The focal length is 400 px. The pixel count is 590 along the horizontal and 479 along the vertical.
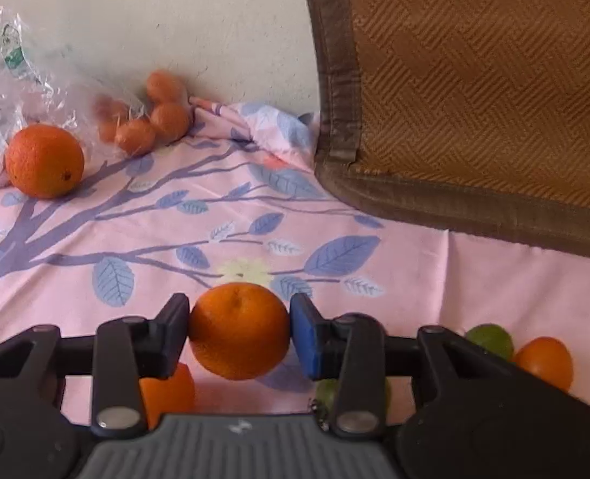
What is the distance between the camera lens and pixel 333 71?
314mm

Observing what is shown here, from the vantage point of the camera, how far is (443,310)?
0.650 feet

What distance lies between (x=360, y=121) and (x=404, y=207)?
99 mm

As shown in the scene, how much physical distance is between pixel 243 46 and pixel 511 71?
0.760 ft

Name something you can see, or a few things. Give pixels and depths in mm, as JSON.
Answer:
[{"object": "mandarin", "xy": [240, 331], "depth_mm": 128}, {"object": "pink tree-print cloth", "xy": [84, 250], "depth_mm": 241}]

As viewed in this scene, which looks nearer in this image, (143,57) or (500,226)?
(500,226)

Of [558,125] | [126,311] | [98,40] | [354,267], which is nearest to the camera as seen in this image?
[126,311]

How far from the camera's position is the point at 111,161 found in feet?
1.099

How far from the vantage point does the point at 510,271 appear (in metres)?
0.222

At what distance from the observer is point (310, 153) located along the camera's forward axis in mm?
331

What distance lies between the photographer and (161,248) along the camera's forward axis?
24.4cm

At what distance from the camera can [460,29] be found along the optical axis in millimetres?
248

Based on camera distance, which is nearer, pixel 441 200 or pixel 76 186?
pixel 441 200

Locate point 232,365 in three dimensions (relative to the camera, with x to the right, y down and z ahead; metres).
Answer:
(-0.020, 0.043, 0.132)

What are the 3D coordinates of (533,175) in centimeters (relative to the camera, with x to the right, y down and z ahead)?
(18.8, -4.5, 27.4)

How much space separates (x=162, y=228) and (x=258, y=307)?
0.151 m

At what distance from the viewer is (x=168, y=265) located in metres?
0.232

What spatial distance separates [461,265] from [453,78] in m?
0.146
